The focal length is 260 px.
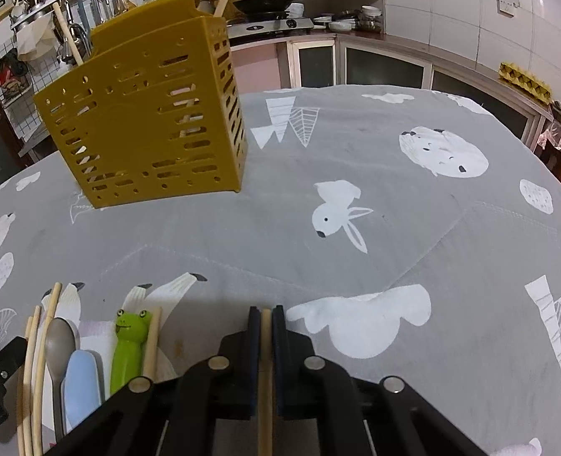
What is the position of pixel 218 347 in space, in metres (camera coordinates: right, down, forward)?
(-0.030, 0.059, 0.114)

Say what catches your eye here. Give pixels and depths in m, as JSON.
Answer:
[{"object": "counter", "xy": [409, 231], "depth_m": 0.155}, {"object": "single chopstick", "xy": [265, 409], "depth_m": 0.094}, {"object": "yellow slotted holder", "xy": [146, 118], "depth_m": 0.147}]

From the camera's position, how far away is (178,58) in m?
0.12

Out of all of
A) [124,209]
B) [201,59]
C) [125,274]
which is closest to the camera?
[201,59]

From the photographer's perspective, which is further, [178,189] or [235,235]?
[178,189]

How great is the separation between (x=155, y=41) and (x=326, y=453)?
0.638 feet

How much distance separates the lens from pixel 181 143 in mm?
165

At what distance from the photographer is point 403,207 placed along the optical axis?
169 millimetres

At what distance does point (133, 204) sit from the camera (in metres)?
0.20

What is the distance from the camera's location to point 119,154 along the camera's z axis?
0.17 m

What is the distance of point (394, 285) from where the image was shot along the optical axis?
0.13 metres

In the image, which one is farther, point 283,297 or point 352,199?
point 352,199

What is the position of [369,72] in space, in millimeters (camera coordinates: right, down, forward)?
(466, -807, 1100)

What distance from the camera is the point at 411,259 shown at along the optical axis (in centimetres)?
14.1

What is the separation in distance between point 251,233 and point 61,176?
12.27 inches

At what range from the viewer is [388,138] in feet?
0.76

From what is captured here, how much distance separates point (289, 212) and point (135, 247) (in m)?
0.11

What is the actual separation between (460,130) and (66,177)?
1.706ft
